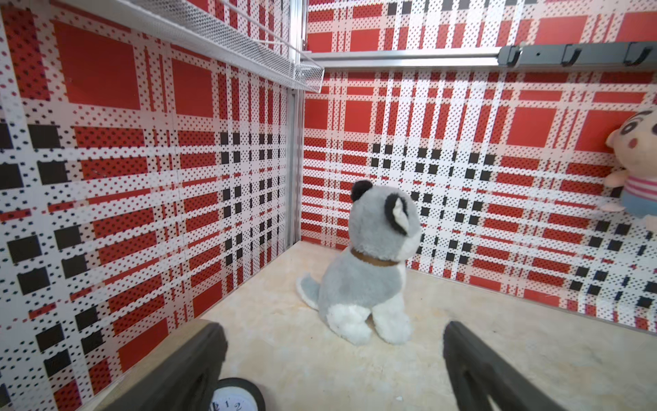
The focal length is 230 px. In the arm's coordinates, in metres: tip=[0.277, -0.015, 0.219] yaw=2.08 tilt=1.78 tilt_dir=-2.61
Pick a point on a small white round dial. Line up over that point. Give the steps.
Small white round dial: pixel (234, 395)
Spot straight below the gripper: below the image
Offset right in the image ≈ -0.085 m
Offset up in the image ≈ 0.106 m
Image right, in the arm's axes = (cos(yaw), sin(yaw)) = (cos(2.08), sin(2.08)) = (-0.487, 0.873)
Image up, in the arm's axes = (-sin(yaw), cos(yaw)) = (-0.873, -0.487)
Move = offset right · image right + offset up · image up = -0.085 · (-0.487, 0.873) + 0.106 · (-0.873, -0.487) = (-0.051, -0.126) m
Target = tip + move = (0.277, -0.015) + (-0.051, -0.126) = (0.226, -0.141) m
Length of the move = √((-0.051)² + (-0.126)²) = 0.136 m
Lined up already (within 0.02 m)? 0.136 ≥ 0.02, so no
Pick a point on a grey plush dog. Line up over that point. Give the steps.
Grey plush dog: pixel (373, 277)
Spot straight below the gripper: below the image
Offset right in the image ≈ 0.071 m
Offset up in the image ≈ 0.223 m
Image right, in the arm's axes = (cos(yaw), sin(yaw)) = (cos(2.08), sin(2.08)) = (-0.487, 0.873)
Image up, in the arm's axes = (-sin(yaw), cos(yaw)) = (-0.873, -0.487)
Move = offset right · image right + offset up · image up = 0.071 · (-0.487, 0.873) + 0.223 · (-0.873, -0.487) = (-0.229, -0.047) m
Target = tip + move = (0.277, -0.015) + (-0.229, -0.047) = (0.048, -0.062) m
Length of the move = √((-0.229)² + (-0.047)²) = 0.234 m
Lined up already (within 0.02 m)? 0.234 ≥ 0.02, so no
